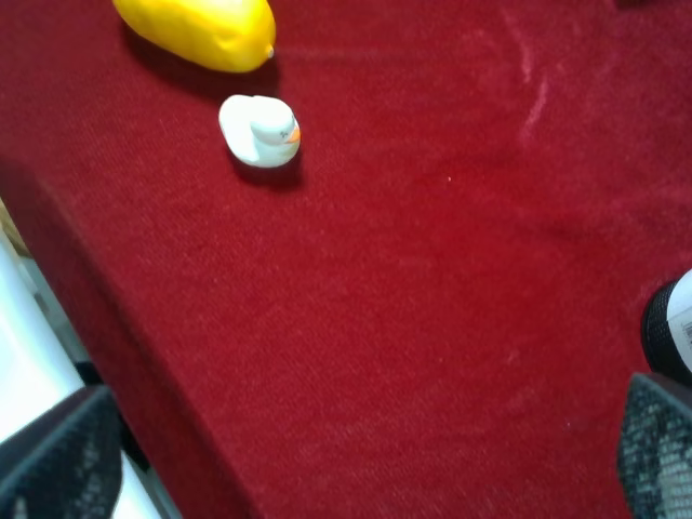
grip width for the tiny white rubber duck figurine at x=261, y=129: 48 mm
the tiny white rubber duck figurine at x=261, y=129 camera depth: 378 mm
